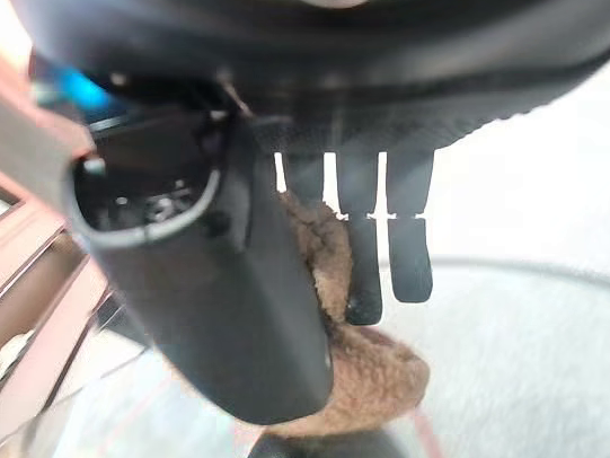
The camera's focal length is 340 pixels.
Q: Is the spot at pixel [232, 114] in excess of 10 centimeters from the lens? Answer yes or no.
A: No.
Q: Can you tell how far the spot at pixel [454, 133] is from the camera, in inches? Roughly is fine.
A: 3 inches.
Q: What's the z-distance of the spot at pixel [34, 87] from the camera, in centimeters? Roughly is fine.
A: 6 centimeters.
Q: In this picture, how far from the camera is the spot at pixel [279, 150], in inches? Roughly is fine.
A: 3 inches.
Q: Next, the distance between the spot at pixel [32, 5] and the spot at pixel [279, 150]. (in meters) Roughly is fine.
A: 0.04 meters.
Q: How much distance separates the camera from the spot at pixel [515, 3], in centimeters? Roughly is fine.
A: 4 centimeters.
